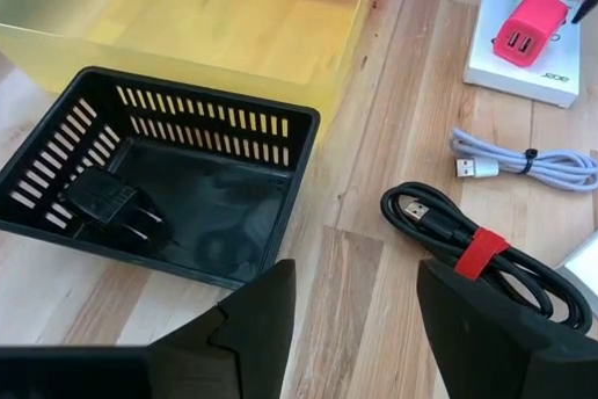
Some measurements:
How far back from the lens is the black basket? Answer in centimetres.

25.8 cm

I'm wondering whether the black basket is less wide than 30 cm.

yes

In this picture, how far from the camera is the red USB charger block? Answer in centimetres.

26.3 cm

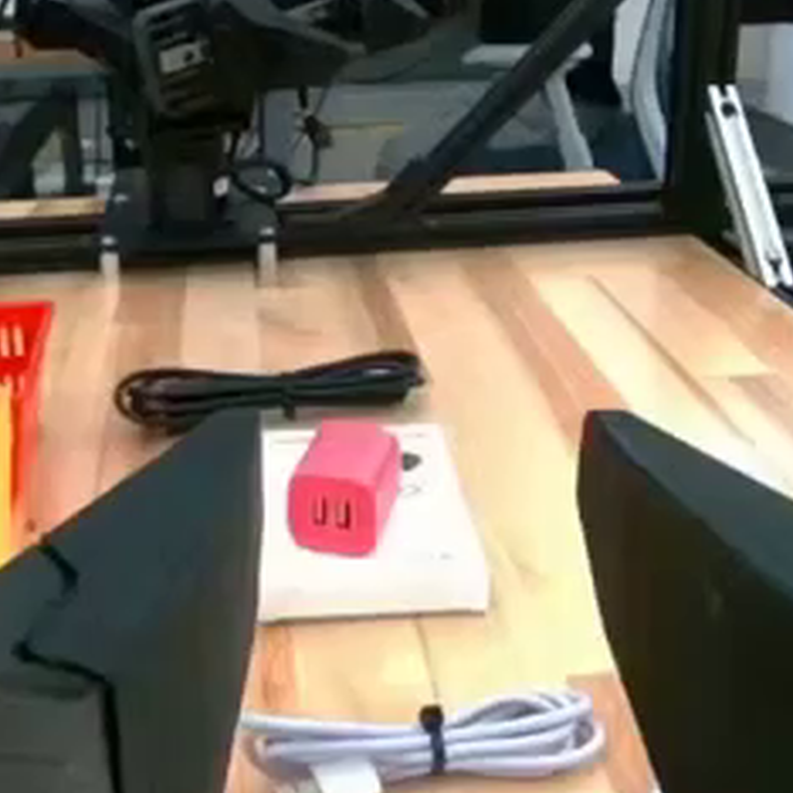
How far back from the lens is the red USB charger block? Answer in centimetres.

39.2 cm

I'm wondering whether the red USB charger block is less wide than 6 cm.

yes

